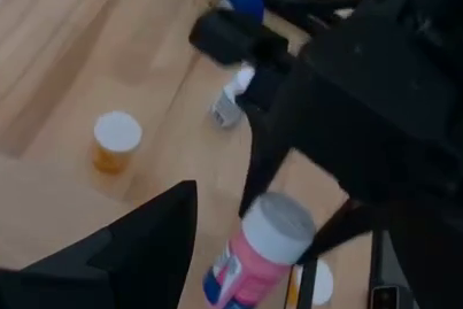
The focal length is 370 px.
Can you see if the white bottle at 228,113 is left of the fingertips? Yep
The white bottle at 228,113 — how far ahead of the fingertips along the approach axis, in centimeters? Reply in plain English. Looking down the gripper's axis, the fingertips are behind the white bottle at 228,113 by 36.9cm.
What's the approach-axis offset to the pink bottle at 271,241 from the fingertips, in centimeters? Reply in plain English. Along the tool axis, the pink bottle at 271,241 sits beyond the tool tip by 7.2cm.
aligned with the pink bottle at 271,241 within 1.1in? Nope
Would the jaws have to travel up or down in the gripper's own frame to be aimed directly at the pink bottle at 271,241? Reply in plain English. For pointing at the pink bottle at 271,241, the required vertical shift in the gripper's frame is down.
